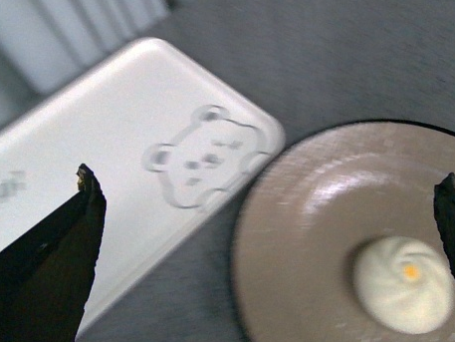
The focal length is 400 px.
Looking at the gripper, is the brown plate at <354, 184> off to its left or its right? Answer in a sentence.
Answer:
In the photo, the brown plate at <354, 184> is found to the right of the gripper.
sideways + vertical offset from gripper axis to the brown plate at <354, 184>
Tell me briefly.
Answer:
Move the gripper 9.1cm to the right and 13.7cm down.
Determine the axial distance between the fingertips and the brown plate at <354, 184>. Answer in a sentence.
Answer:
The approach-axis offset between the TCP and the brown plate at <354, 184> is 16.7cm.
